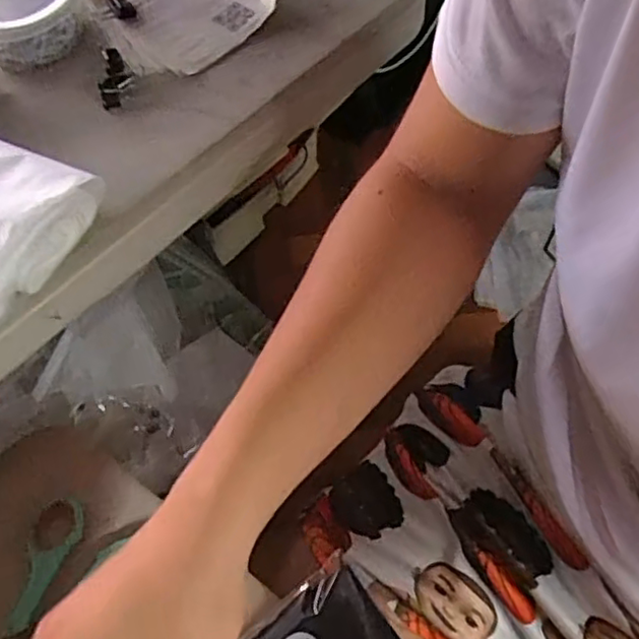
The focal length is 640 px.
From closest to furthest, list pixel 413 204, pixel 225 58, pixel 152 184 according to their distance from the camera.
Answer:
pixel 413 204 → pixel 152 184 → pixel 225 58

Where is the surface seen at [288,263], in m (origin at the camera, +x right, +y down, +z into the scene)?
(-0.067, -0.118, 1.336)

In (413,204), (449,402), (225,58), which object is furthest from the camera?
(449,402)

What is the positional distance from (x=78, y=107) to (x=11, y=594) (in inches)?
12.26

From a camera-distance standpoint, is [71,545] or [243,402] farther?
[71,545]

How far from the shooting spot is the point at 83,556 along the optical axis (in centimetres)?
36.0

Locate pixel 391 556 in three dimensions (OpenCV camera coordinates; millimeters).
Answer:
(52, 173, 479)

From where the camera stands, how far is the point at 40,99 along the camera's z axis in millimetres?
437

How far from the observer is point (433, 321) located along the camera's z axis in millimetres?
346

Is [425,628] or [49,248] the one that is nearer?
[49,248]

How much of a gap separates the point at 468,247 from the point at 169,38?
28.8cm

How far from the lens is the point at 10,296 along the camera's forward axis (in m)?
0.349

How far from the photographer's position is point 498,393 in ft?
1.758

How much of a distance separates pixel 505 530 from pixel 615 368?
194 mm

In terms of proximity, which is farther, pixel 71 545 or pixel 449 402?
pixel 449 402

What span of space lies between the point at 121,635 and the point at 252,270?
109.6 cm

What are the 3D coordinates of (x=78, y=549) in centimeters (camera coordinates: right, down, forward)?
(-13.7, 13.0, 36.1)

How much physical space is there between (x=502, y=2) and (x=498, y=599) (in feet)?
1.272

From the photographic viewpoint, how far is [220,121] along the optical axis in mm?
429

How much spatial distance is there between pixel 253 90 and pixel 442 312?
214mm

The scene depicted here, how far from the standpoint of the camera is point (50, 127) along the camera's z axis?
1.370 ft

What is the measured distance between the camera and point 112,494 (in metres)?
0.389

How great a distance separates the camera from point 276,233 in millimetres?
1324
